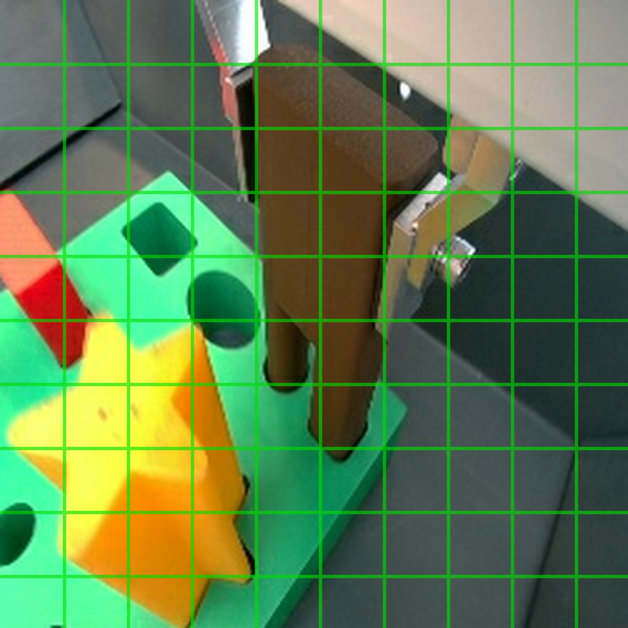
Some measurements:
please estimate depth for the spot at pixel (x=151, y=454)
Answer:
~10 centimetres
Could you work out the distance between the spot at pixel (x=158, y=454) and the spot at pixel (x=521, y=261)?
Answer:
~23 centimetres
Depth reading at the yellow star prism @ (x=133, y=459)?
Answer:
~10 centimetres
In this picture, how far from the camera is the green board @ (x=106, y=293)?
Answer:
~25 centimetres
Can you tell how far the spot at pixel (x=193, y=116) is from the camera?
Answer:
~37 centimetres
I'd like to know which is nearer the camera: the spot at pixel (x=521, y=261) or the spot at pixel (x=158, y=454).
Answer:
the spot at pixel (x=158, y=454)
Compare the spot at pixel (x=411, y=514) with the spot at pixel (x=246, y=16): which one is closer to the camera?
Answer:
the spot at pixel (x=246, y=16)
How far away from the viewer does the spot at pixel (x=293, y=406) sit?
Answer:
~22 centimetres
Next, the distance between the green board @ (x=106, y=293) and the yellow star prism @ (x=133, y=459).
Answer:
~18 centimetres
